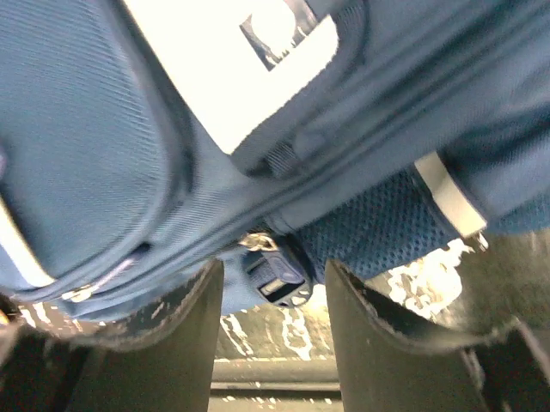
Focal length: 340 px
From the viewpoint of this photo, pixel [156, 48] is 13.3 cm away.
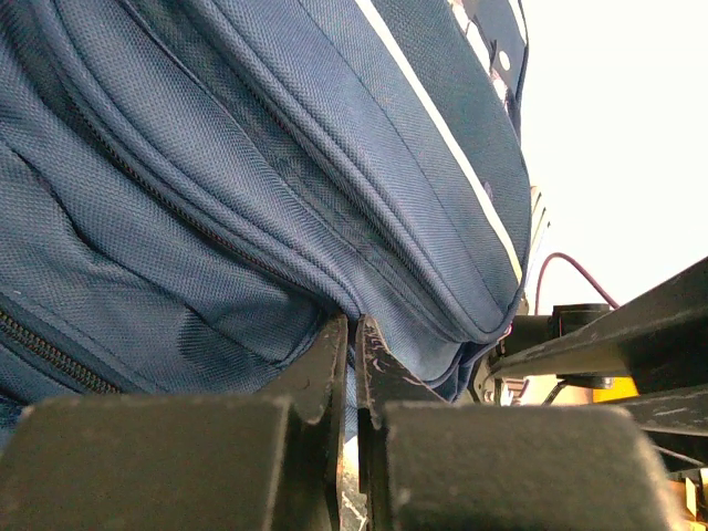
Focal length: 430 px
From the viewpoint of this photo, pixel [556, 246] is 77.9 cm away.
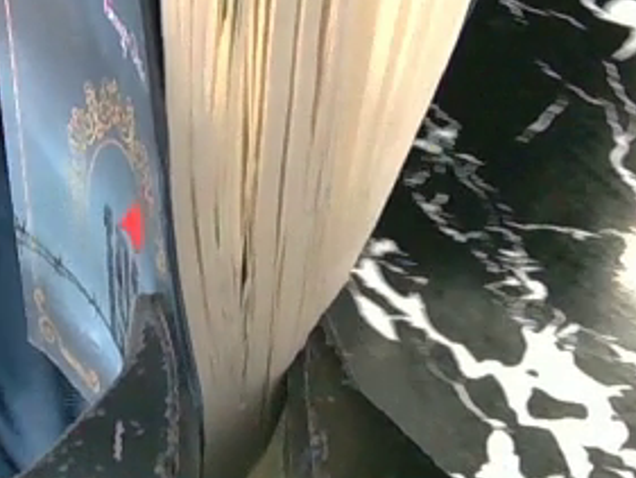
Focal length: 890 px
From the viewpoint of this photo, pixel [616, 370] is 23.6 cm away.
